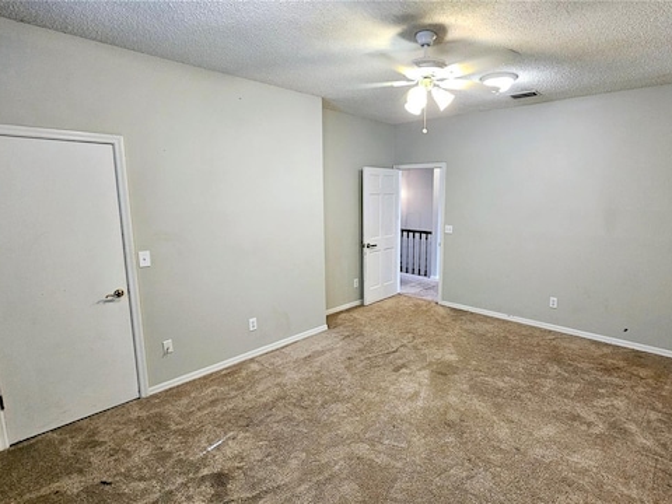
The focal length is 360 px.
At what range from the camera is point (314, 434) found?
8.52 ft

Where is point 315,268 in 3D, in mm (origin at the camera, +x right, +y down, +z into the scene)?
(-211, 193, 4413)

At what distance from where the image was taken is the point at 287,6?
2088 millimetres

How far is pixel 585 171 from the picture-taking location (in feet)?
12.4

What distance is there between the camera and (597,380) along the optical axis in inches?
119

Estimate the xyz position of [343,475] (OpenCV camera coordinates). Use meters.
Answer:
(0.06, 1.35, 2.20)

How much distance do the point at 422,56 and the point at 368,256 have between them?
312 cm

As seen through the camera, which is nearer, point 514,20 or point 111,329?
point 514,20

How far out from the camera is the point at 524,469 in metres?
2.10

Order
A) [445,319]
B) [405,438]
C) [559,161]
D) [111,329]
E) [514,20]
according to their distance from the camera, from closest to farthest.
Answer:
1. [514,20]
2. [405,438]
3. [111,329]
4. [559,161]
5. [445,319]

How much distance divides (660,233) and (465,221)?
2.21 meters

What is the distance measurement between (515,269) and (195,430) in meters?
3.93

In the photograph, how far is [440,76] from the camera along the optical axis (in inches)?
117

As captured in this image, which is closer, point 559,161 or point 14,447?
point 14,447

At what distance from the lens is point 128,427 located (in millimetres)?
2836

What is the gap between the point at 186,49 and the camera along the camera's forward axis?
2864 mm

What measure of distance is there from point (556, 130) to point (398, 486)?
4.02 m

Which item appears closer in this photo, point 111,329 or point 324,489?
point 324,489

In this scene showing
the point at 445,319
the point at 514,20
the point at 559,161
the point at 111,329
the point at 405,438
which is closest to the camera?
the point at 514,20

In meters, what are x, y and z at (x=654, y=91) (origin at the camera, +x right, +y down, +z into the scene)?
(3.17, -1.59, 3.23)

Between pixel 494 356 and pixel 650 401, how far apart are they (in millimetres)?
1307

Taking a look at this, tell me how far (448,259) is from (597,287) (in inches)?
76.1

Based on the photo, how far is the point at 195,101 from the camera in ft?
10.8
